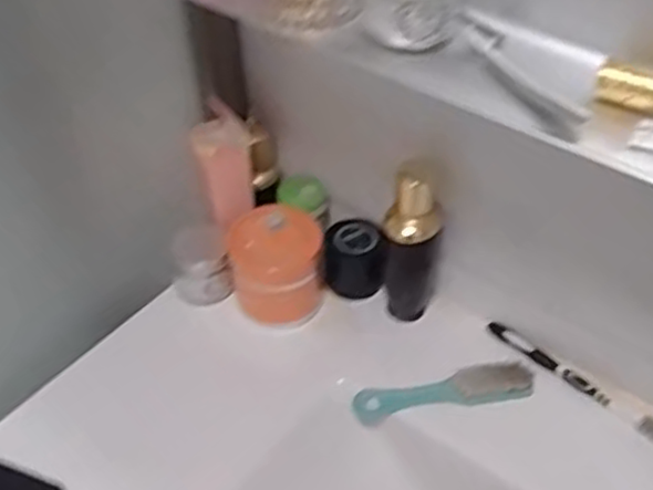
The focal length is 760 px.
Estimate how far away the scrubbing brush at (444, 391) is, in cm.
68.1
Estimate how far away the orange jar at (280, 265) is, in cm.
72.2
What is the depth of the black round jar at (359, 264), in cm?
75.1
